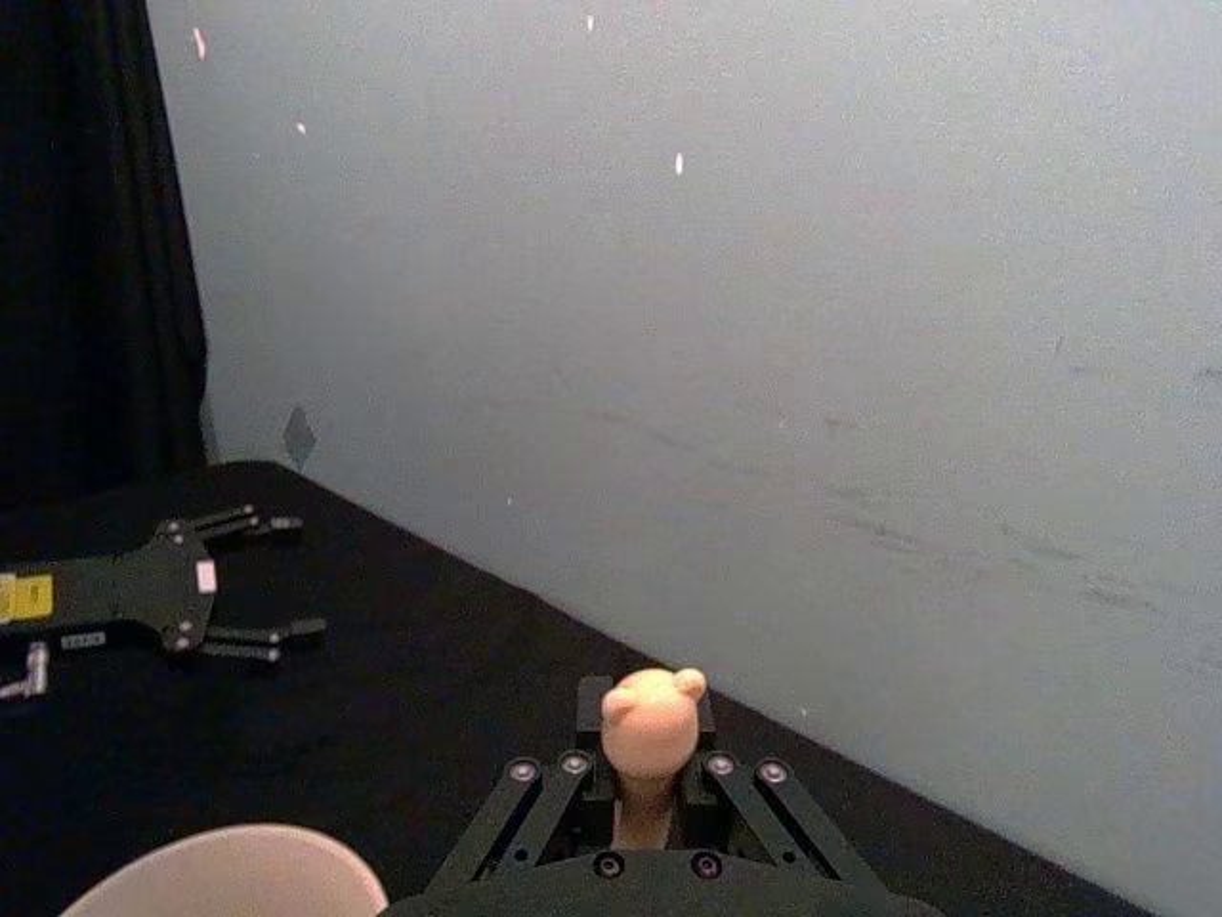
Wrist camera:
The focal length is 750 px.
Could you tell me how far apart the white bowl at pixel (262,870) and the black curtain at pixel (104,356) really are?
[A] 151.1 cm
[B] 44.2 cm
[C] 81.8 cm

C

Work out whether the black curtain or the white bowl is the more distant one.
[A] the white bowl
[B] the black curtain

B

